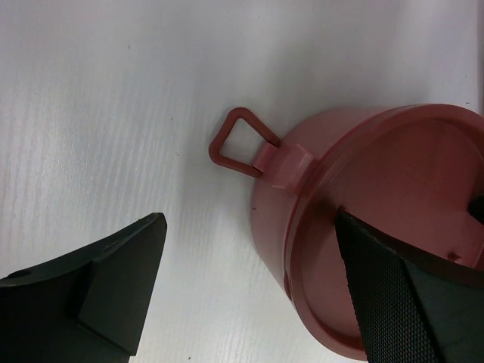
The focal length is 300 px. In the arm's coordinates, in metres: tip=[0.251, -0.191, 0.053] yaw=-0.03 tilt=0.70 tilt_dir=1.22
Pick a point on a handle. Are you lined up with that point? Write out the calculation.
Handle: at (239, 113)
Where the gripper would land if lowered vertically: (230, 196)
Error right in the picture: about 0.005 m
Error up in the picture: about 0.053 m
Picture right, in the arm's axes = (cos(yaw), sin(yaw)) = (cos(-0.03), sin(-0.03)) = (1.000, -0.030)
Picture up, in the arm's axes = (-sin(yaw), cos(yaw)) = (0.030, 1.000)
Move = error right * picture right + error up * picture up = 0.005 * (1.000, -0.030) + 0.053 * (0.030, 1.000) = (0.007, 0.053) m
Goal = tip + move = (0.251, -0.191) + (0.007, 0.053) = (0.258, -0.138) m
Length of the move = sqrt(0.007^2 + 0.053^2) = 0.053 m
Lined up (within 0.02 m)? 0.053 >= 0.02, so no
